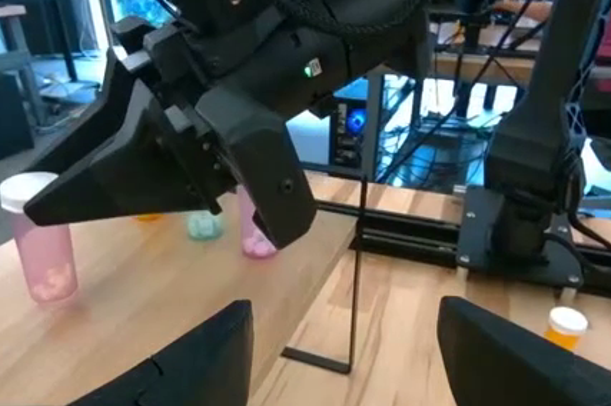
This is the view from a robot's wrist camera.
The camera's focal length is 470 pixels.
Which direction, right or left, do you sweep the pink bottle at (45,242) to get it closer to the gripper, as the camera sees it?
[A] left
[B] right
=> B
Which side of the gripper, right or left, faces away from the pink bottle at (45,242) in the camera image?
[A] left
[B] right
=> B
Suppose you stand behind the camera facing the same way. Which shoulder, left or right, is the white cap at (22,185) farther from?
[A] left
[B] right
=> B
